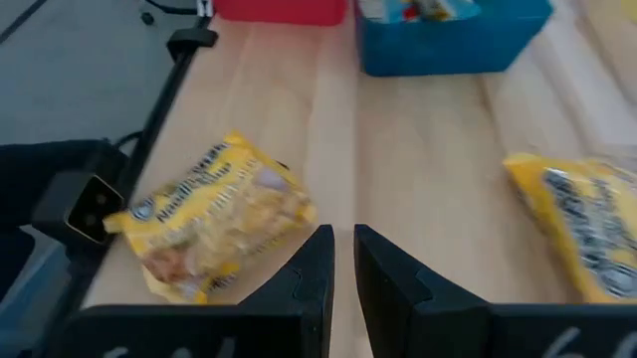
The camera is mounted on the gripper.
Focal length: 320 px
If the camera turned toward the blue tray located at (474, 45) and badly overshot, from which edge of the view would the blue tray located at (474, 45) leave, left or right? left
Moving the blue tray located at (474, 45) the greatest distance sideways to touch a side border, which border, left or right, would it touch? left
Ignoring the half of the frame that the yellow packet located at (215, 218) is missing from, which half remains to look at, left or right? left
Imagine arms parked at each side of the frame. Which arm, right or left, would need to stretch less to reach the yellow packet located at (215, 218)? left
